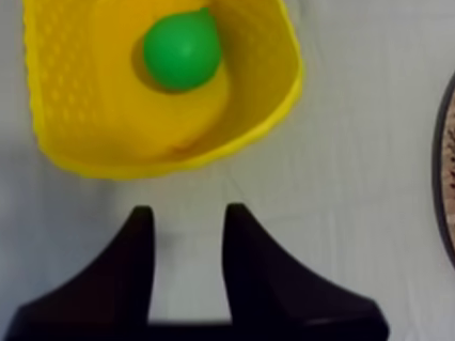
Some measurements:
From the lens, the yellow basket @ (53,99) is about 30.2 centimetres away.
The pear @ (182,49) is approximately 6.7 centimetres in width.
